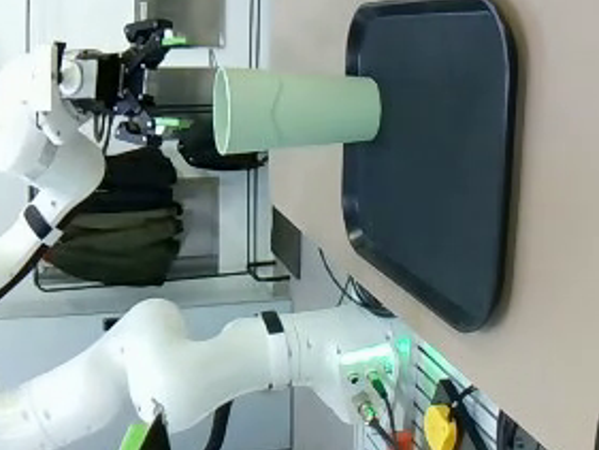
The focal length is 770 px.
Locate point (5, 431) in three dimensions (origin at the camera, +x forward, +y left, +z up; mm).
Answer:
(997, 412, -284)

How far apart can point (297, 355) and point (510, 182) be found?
0.61m

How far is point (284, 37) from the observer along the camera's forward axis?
1.12 m

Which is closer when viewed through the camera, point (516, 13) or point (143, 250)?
point (516, 13)

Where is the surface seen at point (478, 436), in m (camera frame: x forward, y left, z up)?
(0.900, -0.216, -0.258)

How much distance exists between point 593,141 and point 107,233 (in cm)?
391.4

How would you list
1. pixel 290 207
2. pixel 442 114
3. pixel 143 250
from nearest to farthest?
pixel 442 114, pixel 290 207, pixel 143 250

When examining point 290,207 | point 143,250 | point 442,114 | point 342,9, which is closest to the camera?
point 442,114

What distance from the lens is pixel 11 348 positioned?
13.701 ft

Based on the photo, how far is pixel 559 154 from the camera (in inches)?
18.86

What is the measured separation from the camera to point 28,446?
3.304 ft

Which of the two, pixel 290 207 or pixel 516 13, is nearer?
pixel 516 13

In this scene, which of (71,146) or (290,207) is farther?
(290,207)

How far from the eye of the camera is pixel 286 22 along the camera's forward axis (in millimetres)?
1095

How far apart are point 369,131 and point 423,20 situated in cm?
14.6

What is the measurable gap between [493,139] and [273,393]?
13.899ft

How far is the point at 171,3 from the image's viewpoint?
14.076 feet

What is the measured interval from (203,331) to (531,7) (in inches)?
156.13

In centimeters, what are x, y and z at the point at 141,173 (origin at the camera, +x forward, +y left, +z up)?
(421.0, 87.4, 28.1)

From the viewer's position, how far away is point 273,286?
15.390ft

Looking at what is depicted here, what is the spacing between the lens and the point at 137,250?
13.933 feet

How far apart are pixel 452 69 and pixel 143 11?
12.948 feet

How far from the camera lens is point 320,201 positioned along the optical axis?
3.213ft
